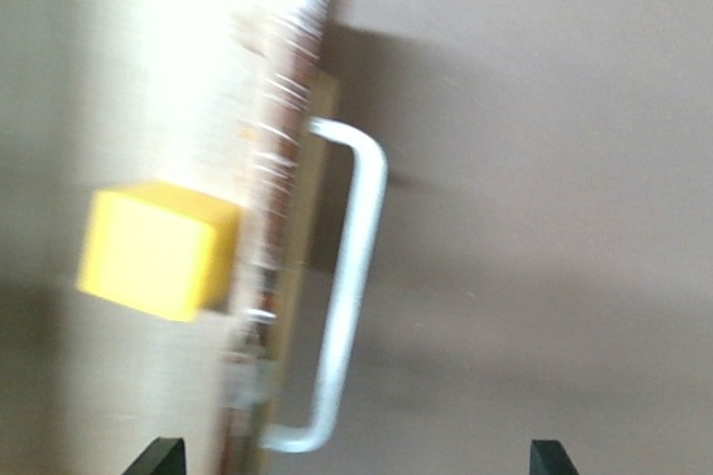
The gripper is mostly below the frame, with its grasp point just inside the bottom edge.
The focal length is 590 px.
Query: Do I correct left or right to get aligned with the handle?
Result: Left
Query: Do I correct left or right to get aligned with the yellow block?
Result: Left
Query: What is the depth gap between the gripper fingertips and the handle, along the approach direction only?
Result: Around 12.6 centimeters
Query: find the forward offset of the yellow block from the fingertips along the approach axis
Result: Around 9.1 centimeters
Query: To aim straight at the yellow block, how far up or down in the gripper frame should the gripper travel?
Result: Up by 5.1 centimeters
